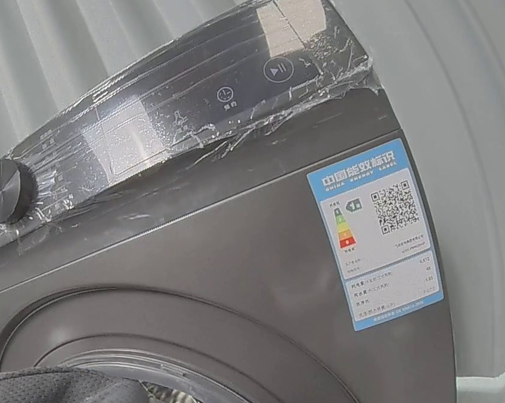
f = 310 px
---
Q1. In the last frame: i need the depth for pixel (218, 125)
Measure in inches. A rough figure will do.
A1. The camera sees pixel (218, 125) at a depth of 8 in.

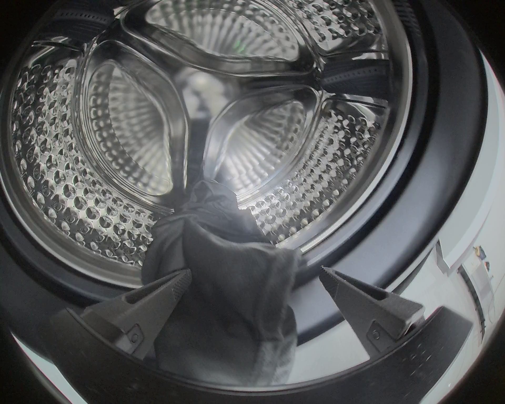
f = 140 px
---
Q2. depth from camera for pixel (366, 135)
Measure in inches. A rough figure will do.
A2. The camera is separated from pixel (366, 135) by 7 in.

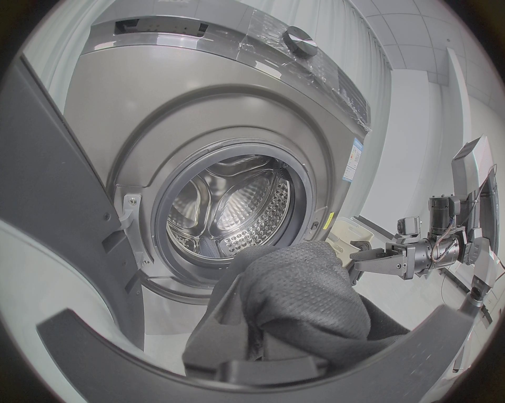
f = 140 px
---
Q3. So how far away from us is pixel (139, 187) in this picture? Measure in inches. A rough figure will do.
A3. The depth of pixel (139, 187) is 6 in.

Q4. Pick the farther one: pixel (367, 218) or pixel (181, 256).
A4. For pixel (367, 218) versus pixel (181, 256), the deeper object is pixel (367, 218).

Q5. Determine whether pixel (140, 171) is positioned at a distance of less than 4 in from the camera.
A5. No

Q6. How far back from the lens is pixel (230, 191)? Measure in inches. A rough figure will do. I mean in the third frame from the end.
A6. The distance between the lens and pixel (230, 191) is 8 in.

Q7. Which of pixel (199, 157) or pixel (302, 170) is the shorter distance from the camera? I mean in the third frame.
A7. In the depth comparison of pixel (199, 157) and pixel (302, 170), the closer one is pixel (199, 157).

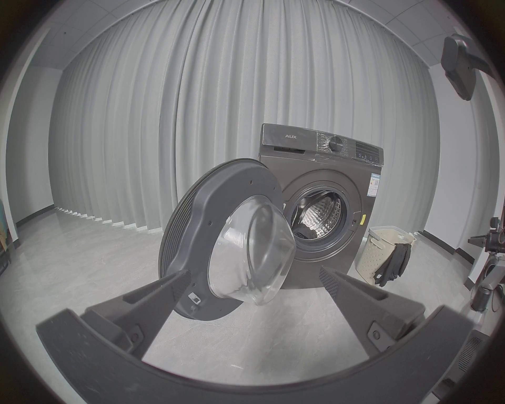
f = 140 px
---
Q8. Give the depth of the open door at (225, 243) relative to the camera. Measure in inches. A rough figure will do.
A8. The open door at (225, 243) has a depth from the camera of 10 in.

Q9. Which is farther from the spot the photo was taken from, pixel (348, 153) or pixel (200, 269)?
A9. Between pixel (348, 153) and pixel (200, 269), the more distant from the lens is pixel (348, 153).

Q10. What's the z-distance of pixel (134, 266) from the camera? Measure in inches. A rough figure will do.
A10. The distance between the lens and pixel (134, 266) is 28 in.

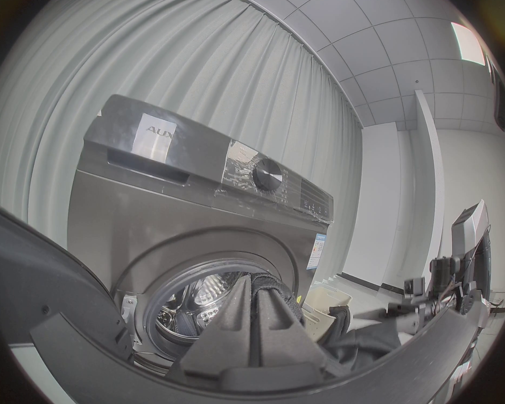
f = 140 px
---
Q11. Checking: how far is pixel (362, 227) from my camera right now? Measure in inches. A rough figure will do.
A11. Seen from the camera, pixel (362, 227) lies at a depth of 77 in.

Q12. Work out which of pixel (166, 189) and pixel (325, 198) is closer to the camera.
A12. Between pixel (166, 189) and pixel (325, 198), the one more in the foreground is pixel (166, 189).

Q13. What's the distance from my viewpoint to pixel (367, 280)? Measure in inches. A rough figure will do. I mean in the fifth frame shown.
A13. The depth of pixel (367, 280) is 65 in.

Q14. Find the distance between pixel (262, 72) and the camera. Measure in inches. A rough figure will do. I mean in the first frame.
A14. Pixel (262, 72) is at a depth of 8 in.

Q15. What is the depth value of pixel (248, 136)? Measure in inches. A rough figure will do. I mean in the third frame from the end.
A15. Pixel (248, 136) appears at a camera distance of 7 in.

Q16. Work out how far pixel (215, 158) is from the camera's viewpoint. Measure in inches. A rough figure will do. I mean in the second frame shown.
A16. The camera sees pixel (215, 158) at a depth of 10 in.

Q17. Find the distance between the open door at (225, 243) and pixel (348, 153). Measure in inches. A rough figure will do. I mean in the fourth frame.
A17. The open door at (225, 243) and pixel (348, 153) sit about 23 in from each other.

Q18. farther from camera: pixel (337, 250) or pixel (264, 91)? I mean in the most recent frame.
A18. Of pixel (337, 250) and pixel (264, 91), the more remote from the camera is pixel (337, 250).

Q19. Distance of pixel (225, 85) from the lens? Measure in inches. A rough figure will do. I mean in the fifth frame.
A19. From the lens, pixel (225, 85) is about 29 in away.

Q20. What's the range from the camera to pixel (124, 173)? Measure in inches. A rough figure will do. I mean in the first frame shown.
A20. In camera coordinates, pixel (124, 173) has a depth of 8 in.

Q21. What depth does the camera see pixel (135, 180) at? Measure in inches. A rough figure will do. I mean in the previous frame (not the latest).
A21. From the lens, pixel (135, 180) is about 41 in away.

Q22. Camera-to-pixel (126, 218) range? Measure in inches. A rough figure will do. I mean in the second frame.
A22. Along the camera's viewing axis, pixel (126, 218) is 8 in out.

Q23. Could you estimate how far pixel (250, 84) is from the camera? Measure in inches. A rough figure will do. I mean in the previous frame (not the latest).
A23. In camera coordinates, pixel (250, 84) has a depth of 33 in.

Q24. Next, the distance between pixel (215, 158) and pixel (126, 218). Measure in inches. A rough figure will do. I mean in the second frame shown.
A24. A string stretched from pixel (215, 158) to pixel (126, 218) would measure 8 in.

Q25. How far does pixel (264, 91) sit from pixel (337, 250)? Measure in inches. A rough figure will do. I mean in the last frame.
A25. Pixel (337, 250) and pixel (264, 91) are 83 in apart.

